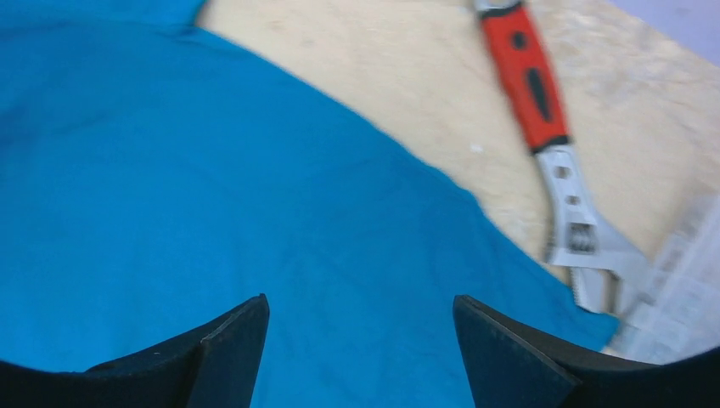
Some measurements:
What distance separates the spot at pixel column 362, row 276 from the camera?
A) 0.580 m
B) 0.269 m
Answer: B
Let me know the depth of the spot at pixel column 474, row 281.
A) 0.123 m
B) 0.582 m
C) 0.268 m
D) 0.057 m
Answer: C
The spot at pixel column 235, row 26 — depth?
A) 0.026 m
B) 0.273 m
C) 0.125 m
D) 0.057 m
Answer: B
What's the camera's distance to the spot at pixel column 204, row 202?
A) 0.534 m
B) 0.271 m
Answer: B
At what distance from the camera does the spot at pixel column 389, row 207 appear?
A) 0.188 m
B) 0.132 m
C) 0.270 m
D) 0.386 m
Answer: C
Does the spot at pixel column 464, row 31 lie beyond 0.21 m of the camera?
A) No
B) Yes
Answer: B
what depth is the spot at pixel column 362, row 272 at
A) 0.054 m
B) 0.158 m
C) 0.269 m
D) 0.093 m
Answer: C
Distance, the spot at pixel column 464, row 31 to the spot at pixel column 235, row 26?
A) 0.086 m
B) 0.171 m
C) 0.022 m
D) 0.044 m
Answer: B
